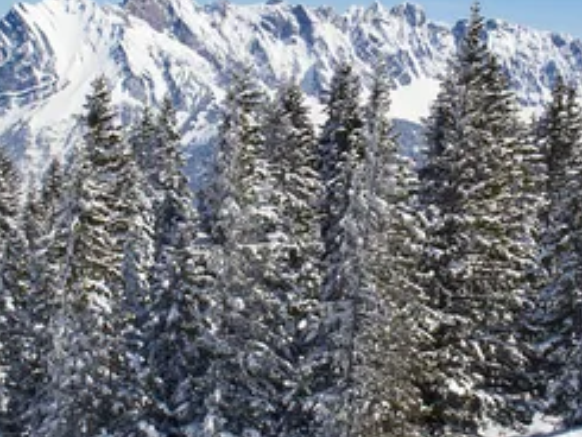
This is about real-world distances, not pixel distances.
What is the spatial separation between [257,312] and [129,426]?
18.1ft

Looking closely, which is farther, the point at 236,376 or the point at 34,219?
the point at 34,219

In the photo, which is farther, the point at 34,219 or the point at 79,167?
the point at 34,219

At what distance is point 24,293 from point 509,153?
62.0ft

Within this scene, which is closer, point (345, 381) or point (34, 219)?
point (345, 381)

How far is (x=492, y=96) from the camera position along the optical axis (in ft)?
109

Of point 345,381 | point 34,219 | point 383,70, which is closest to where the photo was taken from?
point 345,381

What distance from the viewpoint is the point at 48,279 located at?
32357 millimetres

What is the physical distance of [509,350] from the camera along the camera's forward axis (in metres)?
29.9

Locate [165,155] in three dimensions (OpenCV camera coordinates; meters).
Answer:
(-3.98, -1.99, 29.60)

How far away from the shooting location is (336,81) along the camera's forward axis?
3852 centimetres

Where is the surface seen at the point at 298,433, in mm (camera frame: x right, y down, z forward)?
(216, 6427, 27873)

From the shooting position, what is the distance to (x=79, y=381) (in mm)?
29424

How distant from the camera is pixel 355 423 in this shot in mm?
24961

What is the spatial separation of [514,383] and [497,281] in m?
4.03

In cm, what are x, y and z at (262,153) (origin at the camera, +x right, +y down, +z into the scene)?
(-110, -252, 3615)

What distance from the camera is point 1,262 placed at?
3434 centimetres

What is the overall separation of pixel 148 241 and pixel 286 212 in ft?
15.9

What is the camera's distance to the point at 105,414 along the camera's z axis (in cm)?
3021

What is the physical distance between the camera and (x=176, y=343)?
29.1 m

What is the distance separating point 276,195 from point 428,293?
6.02 metres

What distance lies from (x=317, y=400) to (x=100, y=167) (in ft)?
45.0

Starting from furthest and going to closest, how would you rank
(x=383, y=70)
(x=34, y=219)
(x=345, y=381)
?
1. (x=34, y=219)
2. (x=383, y=70)
3. (x=345, y=381)
